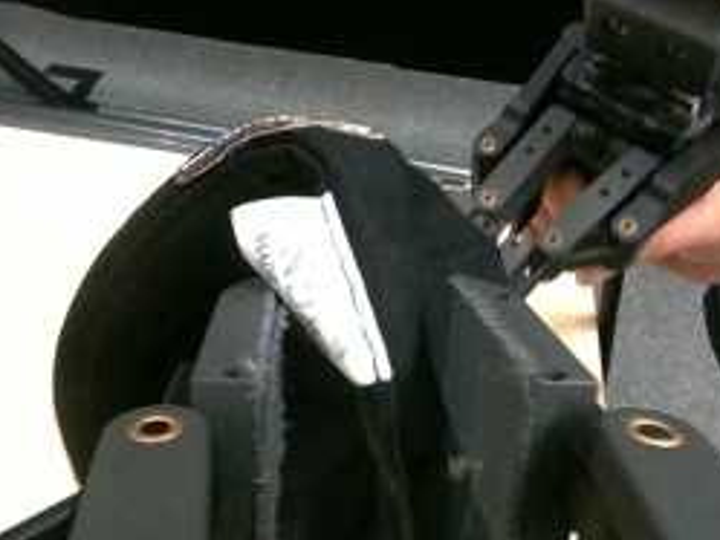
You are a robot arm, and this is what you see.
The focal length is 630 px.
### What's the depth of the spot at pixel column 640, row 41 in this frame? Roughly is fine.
The distance from the camera to the spot at pixel column 640, row 41 is 21 cm.

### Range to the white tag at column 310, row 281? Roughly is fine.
The distance from the camera to the white tag at column 310, row 281 is 9 cm.

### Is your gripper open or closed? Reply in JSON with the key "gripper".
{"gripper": "open"}

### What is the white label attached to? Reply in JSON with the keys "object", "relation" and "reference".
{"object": "white label", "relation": "on the inside of", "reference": "black fabric item"}

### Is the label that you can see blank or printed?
Printed with dark lettering

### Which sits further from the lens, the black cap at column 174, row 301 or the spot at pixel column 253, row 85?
Between the spot at pixel column 253, row 85 and the black cap at column 174, row 301, the greater distance from the camera belongs to the spot at pixel column 253, row 85.

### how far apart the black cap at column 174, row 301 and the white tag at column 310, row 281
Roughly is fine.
The direct distance between the black cap at column 174, row 301 and the white tag at column 310, row 281 works out to 3 cm.

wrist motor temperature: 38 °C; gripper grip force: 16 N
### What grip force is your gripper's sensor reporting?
The gripper's grip force reads 16 N.

